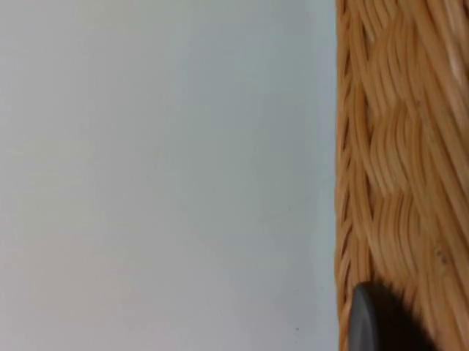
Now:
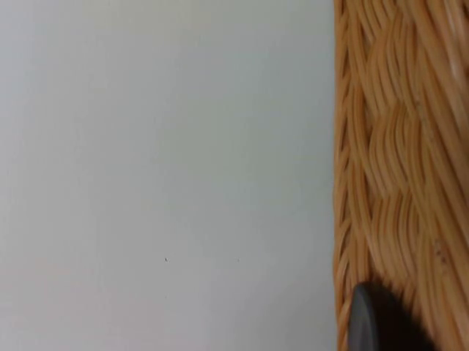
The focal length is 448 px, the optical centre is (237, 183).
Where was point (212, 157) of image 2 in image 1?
[162, 262]
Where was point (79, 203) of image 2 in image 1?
[52, 315]
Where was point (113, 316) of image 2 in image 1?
out of view
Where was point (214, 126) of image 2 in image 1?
[162, 236]
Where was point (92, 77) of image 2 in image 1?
[60, 212]
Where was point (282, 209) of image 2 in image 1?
[225, 299]
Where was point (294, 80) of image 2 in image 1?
[226, 192]
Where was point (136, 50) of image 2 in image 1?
[95, 186]
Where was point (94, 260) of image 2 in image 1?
out of view
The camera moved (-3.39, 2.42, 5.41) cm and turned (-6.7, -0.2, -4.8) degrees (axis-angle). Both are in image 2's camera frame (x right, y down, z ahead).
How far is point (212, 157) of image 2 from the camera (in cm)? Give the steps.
Match in image 1: (162, 262)
Lens distortion: small
Corrected for the turn = (162, 262) rotated by (6.7, 0.2, 4.8) degrees = (160, 203)
Shift in x = 160 − 212 = -52 px
Pixels from centre = 160 − 237 = -77 px
Depth = (focal length × move right − pixels from centre × move ahead) ÷ shift = (448 × (-3.39) − (-77) × 5.41) ÷ (-52) = (-1518.72 − (-416.57)) ÷ (-52) = -1102.15 ÷ (-52) = 21.2 cm
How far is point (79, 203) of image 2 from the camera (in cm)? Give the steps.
Match in image 1: (52, 315)
Lens distortion: small
Corrected for the turn = (52, 315) rotated by (6.7, 0.2, 4.8) degrees = (50, 244)
Shift in y = 244 − 203 = 41 px
Pixels from centre = 244 − 183 = 61 px
Depth = (focal length × move down − pixels from centre × move ahead) ÷ shift = (448 × 2.42 − 61 × 5.41) ÷ 41 = (1084.16 − 330.01) ÷ 41 = 754.15 ÷ 41 = 18.4 cm
